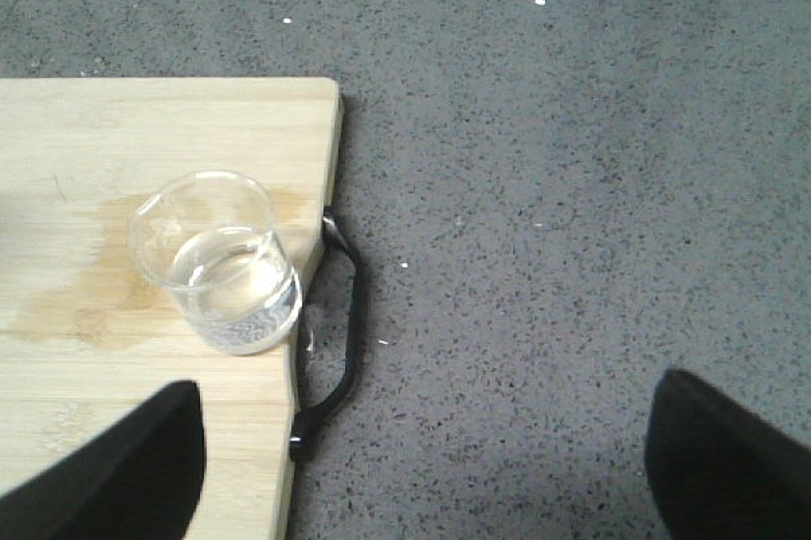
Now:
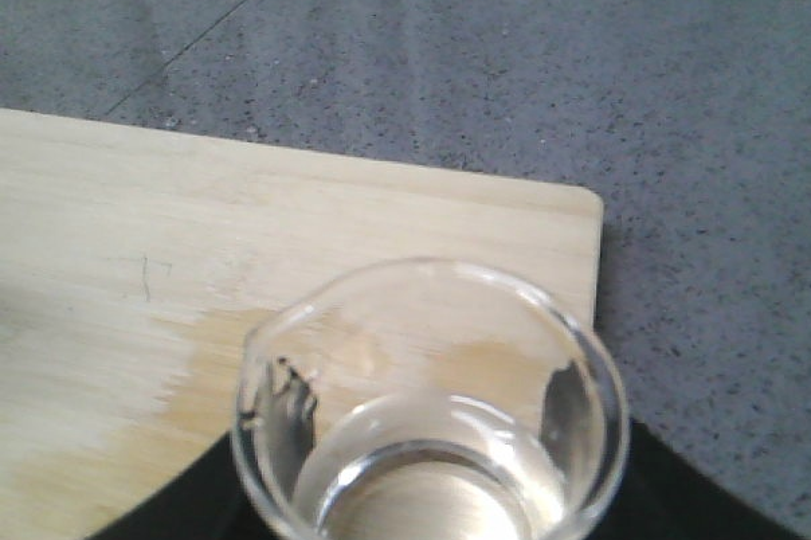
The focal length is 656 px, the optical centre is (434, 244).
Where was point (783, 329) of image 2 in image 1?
[444, 150]
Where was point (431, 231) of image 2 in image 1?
[232, 128]
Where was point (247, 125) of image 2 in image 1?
[93, 56]
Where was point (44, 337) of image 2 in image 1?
[12, 235]
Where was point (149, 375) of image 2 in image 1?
[82, 243]
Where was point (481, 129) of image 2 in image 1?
[267, 32]
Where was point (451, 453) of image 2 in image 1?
[240, 250]
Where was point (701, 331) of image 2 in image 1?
[400, 160]
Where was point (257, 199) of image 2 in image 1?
[115, 123]
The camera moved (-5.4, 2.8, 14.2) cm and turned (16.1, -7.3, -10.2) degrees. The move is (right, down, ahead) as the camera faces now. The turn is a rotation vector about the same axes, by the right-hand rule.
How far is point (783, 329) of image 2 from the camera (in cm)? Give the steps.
Same point in image 1: (444, 150)
Lens distortion: small
Corrected for the turn = (444, 150) rotated by (-16.1, 7.3, 10.2) degrees = (528, 346)
Parallax in x = 528 - 783 = -255 px
Pixels from centre = 528 - 434 = 94 px
Depth = (focal length · move right - pixels from centre · move ahead) / parallax = (656 · (-5.4) - 94 · 14.2) / (-255) = (-3542.4 - 1334.8) / (-255) = -4877.2 / (-255) = 19.1 cm
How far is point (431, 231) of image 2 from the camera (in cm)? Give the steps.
Same point in image 1: (232, 128)
Lens distortion: small
Corrected for the turn = (232, 128) rotated by (-16.1, 7.3, 10.2) degrees = (329, 289)
Parallax in x = 329 - 431 = -102 px
Pixels from centre = 329 - 434 = -105 px
Depth = (focal length · move right - pixels from centre · move ahead) / parallax = (656 · (-5.4) - (-105) · 14.2) / (-102) = (-3542.4 - (-1491)) / (-102) = -2051.4 / (-102) = 20.1 cm
